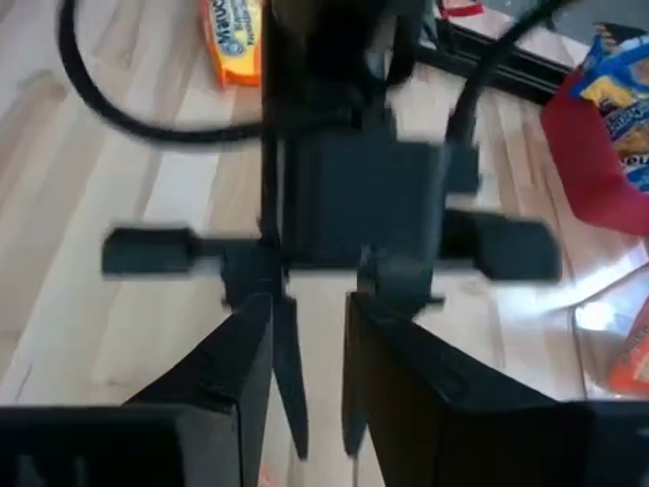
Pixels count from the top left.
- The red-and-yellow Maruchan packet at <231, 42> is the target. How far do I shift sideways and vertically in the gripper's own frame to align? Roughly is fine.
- left 5 cm, then up 9 cm
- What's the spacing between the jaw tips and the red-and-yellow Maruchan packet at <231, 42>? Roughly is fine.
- 37 cm
